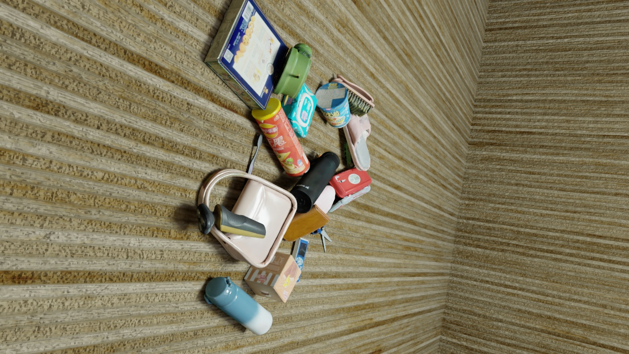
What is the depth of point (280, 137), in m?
1.078
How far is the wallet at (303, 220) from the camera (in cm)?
119.5
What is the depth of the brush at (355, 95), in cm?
136.4
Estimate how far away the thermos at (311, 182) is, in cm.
120.5
